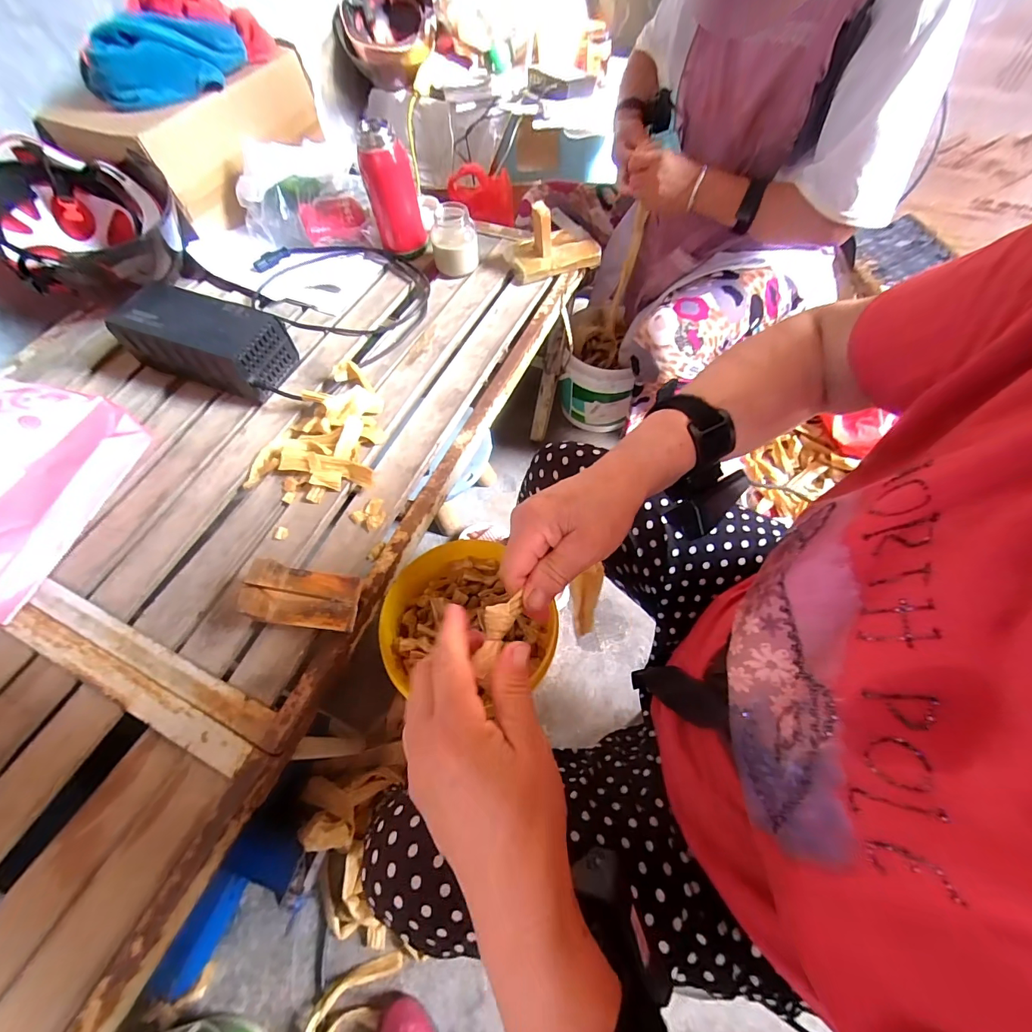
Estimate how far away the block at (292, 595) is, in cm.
48.5
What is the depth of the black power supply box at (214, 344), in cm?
64.5
